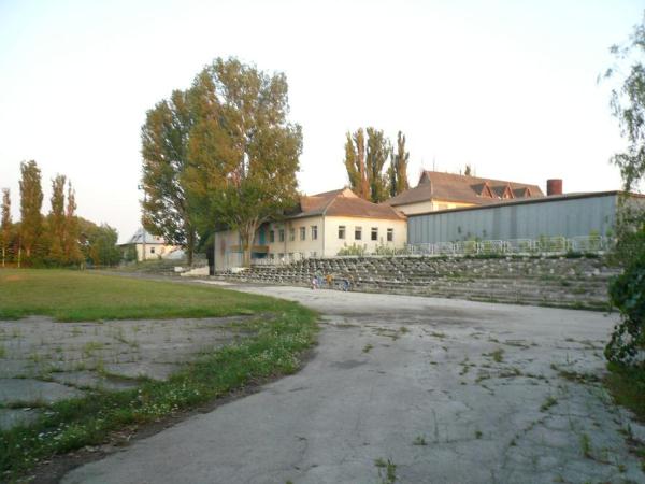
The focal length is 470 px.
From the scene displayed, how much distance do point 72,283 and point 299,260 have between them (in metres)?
24.0

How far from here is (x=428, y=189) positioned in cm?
5128

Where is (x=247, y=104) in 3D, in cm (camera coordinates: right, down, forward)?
(-696, -1277, 4397)

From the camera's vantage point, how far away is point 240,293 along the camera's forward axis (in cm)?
2252

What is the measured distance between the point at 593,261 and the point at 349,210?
2650 cm

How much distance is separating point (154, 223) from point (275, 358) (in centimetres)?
4649

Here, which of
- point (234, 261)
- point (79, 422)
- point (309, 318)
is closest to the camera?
point (79, 422)

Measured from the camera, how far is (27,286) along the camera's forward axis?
19.9m

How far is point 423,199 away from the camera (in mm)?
50156

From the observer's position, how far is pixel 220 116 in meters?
44.2

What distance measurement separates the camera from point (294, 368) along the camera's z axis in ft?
23.0

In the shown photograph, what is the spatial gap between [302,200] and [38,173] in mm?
27708

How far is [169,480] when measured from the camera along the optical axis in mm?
3348

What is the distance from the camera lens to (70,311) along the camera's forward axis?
11898mm

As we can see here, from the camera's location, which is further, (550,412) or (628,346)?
(628,346)

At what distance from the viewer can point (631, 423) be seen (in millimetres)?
4547

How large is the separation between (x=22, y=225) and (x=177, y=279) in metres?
20.3

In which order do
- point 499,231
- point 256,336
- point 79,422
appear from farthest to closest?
1. point 499,231
2. point 256,336
3. point 79,422

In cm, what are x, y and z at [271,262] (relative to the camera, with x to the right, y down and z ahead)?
(-512, 210, 4728)

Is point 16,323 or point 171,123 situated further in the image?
point 171,123

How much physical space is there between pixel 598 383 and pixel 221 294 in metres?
17.0

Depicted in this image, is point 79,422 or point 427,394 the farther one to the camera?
point 427,394

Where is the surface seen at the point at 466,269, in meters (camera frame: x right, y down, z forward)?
(8.17, 1.56, 26.88)
